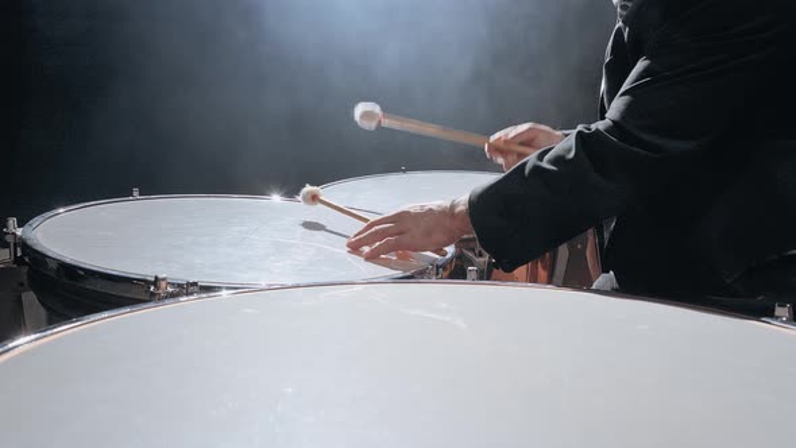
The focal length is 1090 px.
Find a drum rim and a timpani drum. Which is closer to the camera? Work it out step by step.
Drum rim: pixel (118, 275), depth ≈ 141.0 cm
Timpani drum: pixel (192, 248), depth ≈ 158.8 cm
Compare the depths: 141.0 < 158.8
Closer: drum rim
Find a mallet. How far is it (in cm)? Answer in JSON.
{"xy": [418, 127], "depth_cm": 182.1}
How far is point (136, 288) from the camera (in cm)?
140.1
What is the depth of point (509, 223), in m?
1.320
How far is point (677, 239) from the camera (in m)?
1.351
